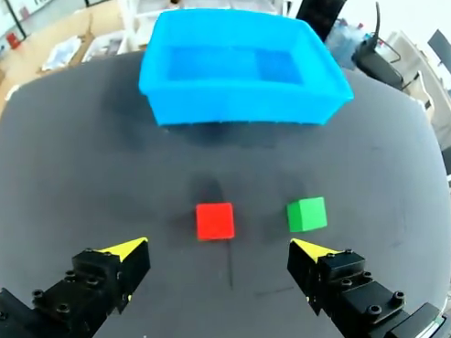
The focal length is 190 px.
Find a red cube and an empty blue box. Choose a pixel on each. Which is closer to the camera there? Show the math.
Red cube: pixel (215, 219), depth ≈ 15.9 cm
Empty blue box: pixel (242, 75), depth ≈ 25.0 cm
Comparison: 15.9 < 25.0
Answer: red cube
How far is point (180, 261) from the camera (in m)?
0.17
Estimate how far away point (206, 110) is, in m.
0.20
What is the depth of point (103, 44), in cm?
106.6
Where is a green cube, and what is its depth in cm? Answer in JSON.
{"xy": [307, 214], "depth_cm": 16.7}
